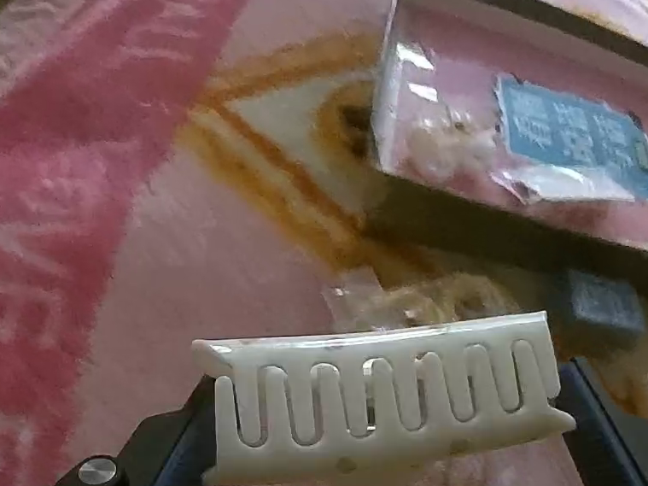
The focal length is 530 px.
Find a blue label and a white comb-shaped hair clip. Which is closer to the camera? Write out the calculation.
Blue label: at (546, 125), depth ≈ 32.4 cm
White comb-shaped hair clip: at (304, 407), depth ≈ 8.9 cm
Depths: 8.9 < 32.4
Answer: white comb-shaped hair clip
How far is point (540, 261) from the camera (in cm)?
24.4
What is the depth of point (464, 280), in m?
0.22
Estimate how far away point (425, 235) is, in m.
0.24
